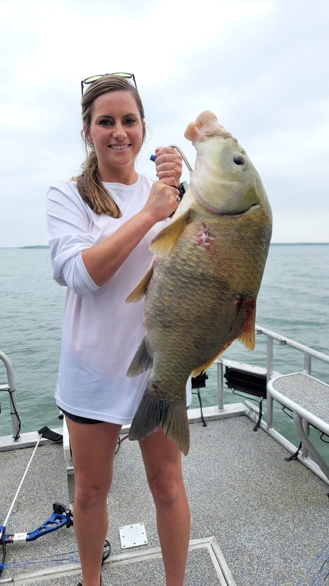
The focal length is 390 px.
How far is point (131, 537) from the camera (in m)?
2.559
